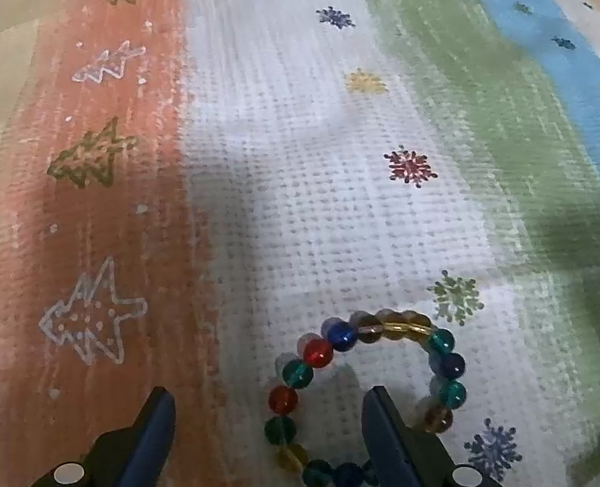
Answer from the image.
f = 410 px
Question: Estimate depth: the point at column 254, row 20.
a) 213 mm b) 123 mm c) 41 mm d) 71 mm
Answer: a) 213 mm

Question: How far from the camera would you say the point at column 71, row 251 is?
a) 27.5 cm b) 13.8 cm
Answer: b) 13.8 cm

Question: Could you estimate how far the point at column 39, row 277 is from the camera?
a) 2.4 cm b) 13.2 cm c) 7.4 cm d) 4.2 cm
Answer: b) 13.2 cm

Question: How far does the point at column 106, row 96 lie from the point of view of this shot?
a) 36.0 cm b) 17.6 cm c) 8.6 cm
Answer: b) 17.6 cm

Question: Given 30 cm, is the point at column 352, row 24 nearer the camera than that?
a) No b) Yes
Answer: b) Yes

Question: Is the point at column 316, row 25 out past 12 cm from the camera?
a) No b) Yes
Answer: b) Yes

